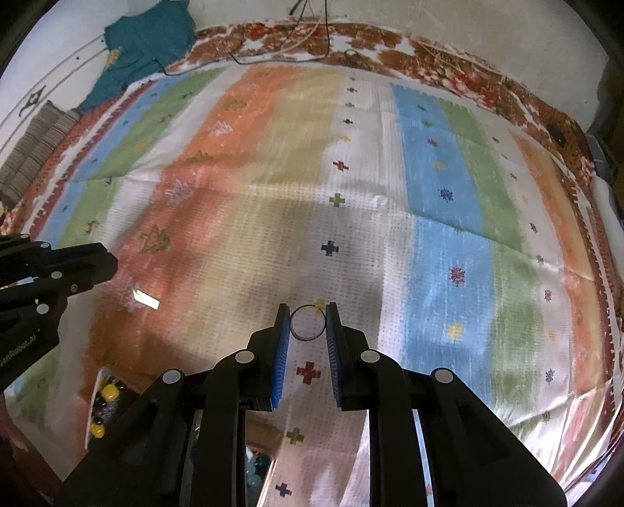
The distance from the camera to the spot at pixel (492, 114) is 16.5 inches.
The camera depth at the spot at pixel (212, 416) is 2.0 inches.
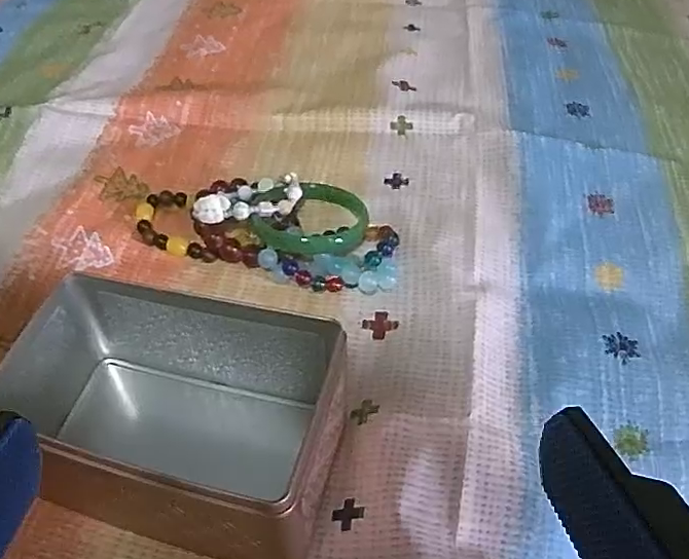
The distance from the camera to the spot at pixel (615, 305) is 13.9 inches.
The camera depth at the spot at pixel (236, 371) is 12.1 inches.
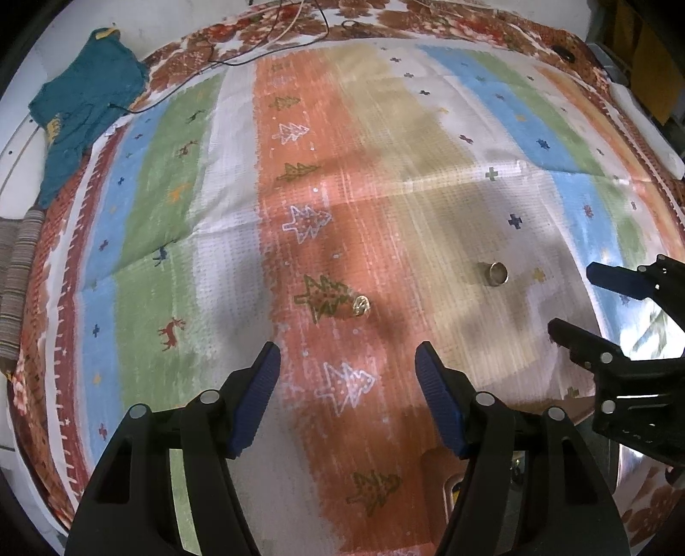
The distance from the camera to the spot at pixel (358, 83) is 11.5 inches.
The camera depth at the spot at pixel (279, 449) is 5.9 inches.
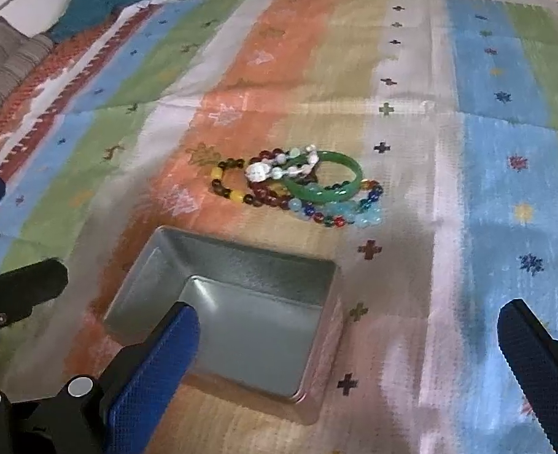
The distance from the camera to the spot at pixel (528, 187) is 11.8 inches.
The camera depth at the spot at pixel (104, 123) is 19.3 inches.
